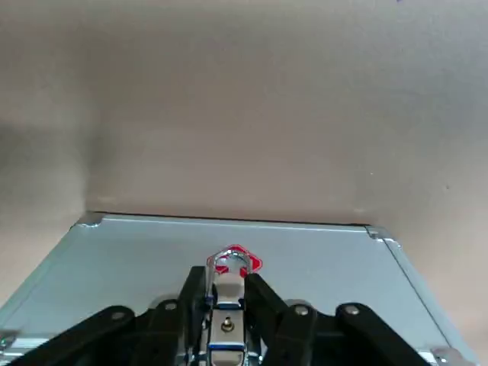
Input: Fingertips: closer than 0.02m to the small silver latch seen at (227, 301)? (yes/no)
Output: Yes
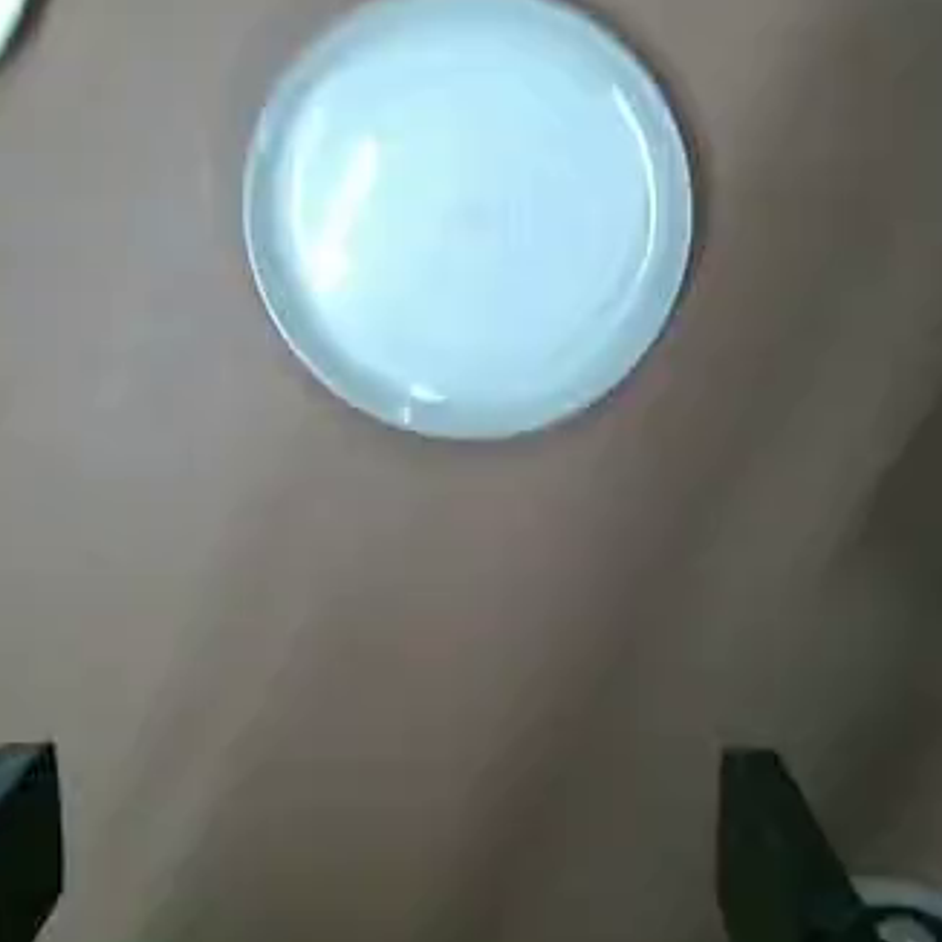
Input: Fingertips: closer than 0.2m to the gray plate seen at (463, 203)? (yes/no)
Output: No
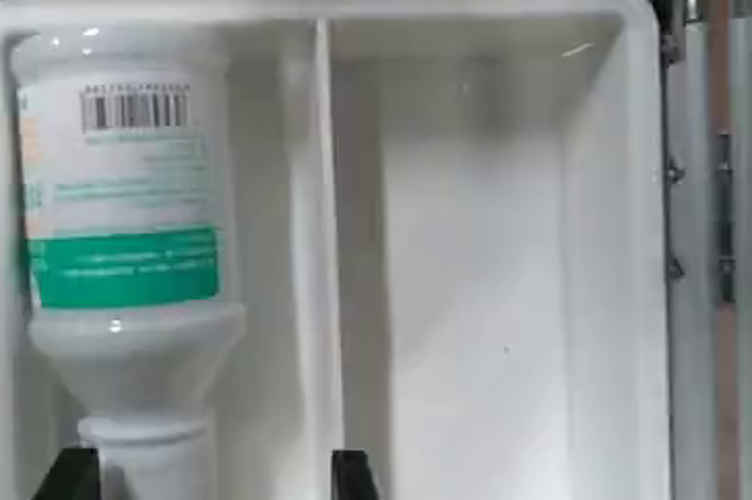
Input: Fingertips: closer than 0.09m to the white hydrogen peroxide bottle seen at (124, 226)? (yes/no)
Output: Yes
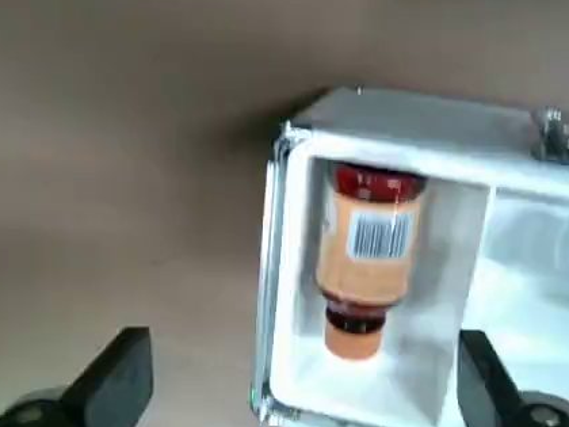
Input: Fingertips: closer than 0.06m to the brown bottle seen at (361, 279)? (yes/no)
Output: No
